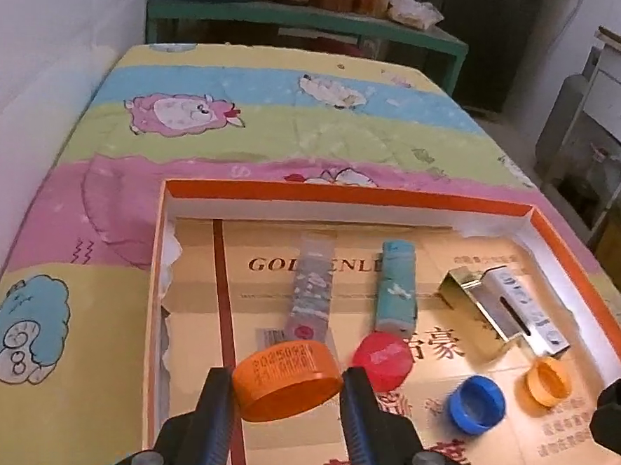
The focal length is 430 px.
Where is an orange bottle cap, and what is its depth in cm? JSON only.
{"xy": [280, 381], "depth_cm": 10.6}
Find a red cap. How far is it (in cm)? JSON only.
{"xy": [382, 353], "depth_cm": 20.7}
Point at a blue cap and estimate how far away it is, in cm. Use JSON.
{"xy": [475, 407], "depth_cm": 20.3}
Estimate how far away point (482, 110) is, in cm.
208.4
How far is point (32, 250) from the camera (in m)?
0.244
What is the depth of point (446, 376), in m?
0.220
